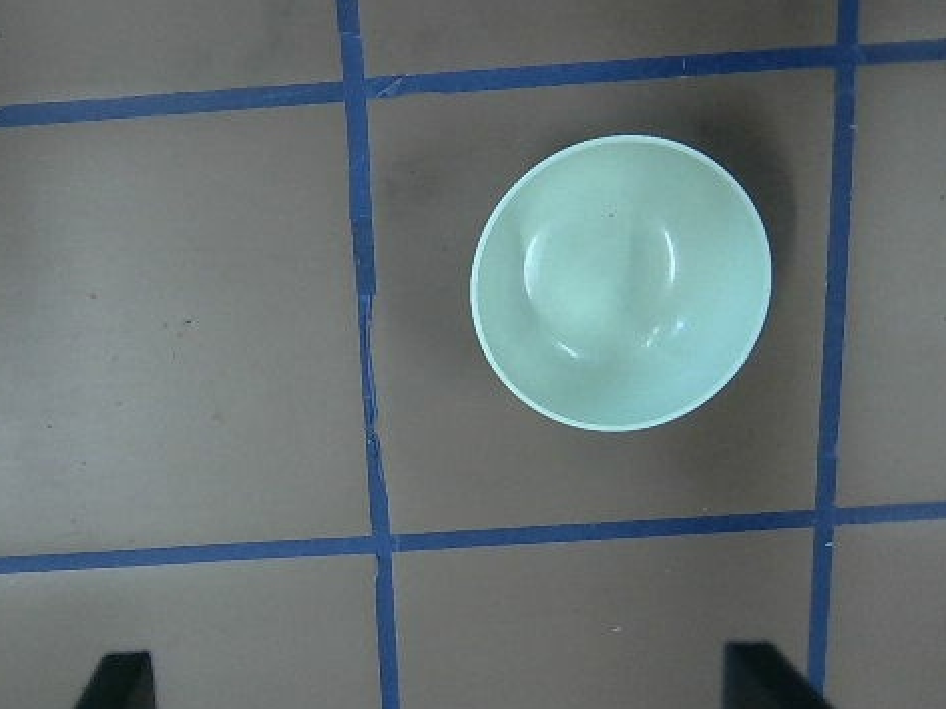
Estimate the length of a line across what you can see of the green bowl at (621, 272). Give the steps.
Actual span ≈ 13.5 cm
Edges: (513, 391), (729, 175)
Span in the image = √((729 - 513)² + (391 - 175)²) = 305 px
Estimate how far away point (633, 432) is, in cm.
49.4
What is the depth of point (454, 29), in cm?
45.0
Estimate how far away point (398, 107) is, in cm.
45.8
